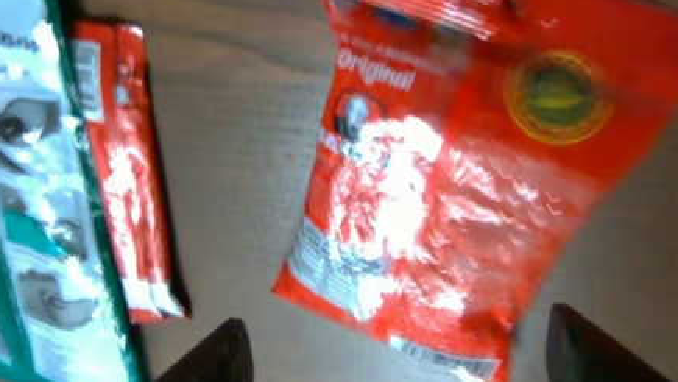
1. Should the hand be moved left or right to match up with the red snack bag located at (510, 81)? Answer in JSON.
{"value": "right"}
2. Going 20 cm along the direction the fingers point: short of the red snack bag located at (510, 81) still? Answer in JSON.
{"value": false}
